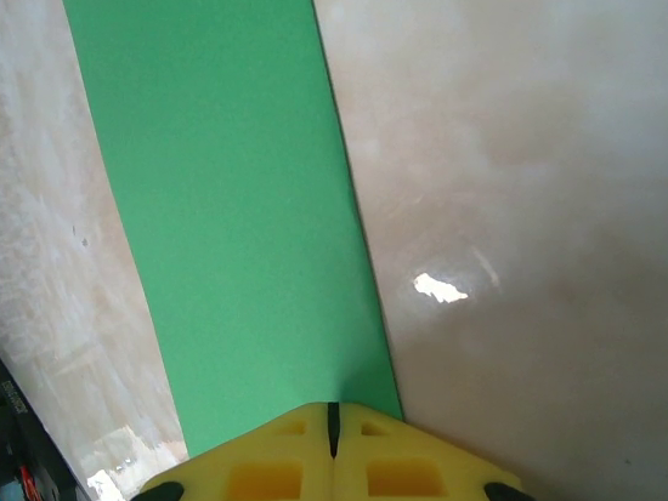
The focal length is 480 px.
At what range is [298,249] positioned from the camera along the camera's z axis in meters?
0.090

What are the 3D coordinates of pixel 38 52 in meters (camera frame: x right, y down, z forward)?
(-0.103, -0.069, 0.164)

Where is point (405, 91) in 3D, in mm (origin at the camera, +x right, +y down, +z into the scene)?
(10, -23, 68)

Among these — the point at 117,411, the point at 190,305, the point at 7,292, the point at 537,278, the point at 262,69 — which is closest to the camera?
the point at 537,278

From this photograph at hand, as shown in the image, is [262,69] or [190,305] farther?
[190,305]

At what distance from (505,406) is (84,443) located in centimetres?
25.5

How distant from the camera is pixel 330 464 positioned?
69 millimetres

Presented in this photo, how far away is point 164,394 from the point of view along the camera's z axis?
157 millimetres

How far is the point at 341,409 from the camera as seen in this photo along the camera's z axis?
3.42 inches

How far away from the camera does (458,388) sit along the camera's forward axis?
0.241 ft

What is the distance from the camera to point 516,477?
0.068m

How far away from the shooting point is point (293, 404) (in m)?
0.105

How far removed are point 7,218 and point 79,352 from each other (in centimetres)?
9.5

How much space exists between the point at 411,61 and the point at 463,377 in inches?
1.85

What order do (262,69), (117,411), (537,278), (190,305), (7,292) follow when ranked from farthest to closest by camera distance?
(7,292) > (117,411) > (190,305) > (262,69) > (537,278)

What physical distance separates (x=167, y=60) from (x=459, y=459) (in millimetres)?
99

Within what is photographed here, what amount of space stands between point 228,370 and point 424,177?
0.077 m

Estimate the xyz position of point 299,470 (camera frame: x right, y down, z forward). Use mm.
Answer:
(-5, 32, 70)

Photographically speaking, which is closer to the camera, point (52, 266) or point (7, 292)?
point (52, 266)

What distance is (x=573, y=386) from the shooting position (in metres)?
0.061

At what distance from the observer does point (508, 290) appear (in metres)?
0.064
